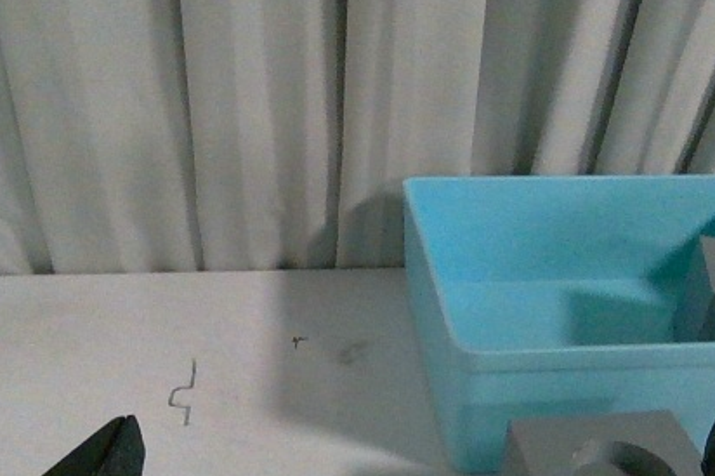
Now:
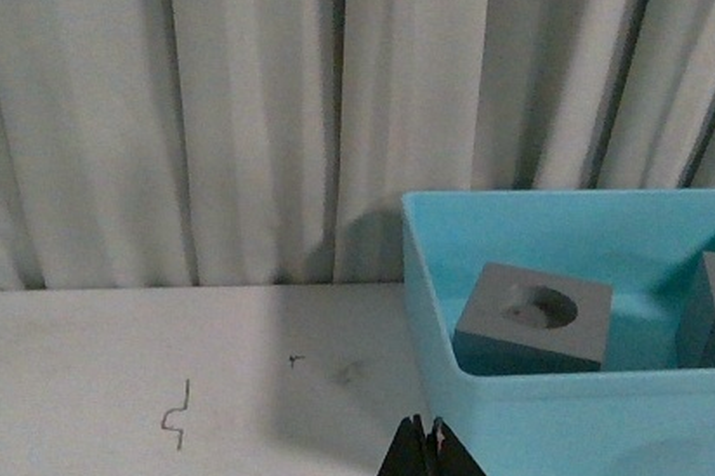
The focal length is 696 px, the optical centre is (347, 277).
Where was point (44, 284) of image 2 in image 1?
[52, 268]
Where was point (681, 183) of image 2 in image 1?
[678, 166]
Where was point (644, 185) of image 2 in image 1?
[642, 169]
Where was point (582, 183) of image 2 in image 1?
[581, 167]
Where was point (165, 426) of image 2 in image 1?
[172, 403]
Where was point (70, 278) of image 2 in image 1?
[77, 263]
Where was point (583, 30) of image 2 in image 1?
[581, 17]
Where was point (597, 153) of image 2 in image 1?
[596, 140]
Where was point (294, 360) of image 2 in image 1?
[297, 341]
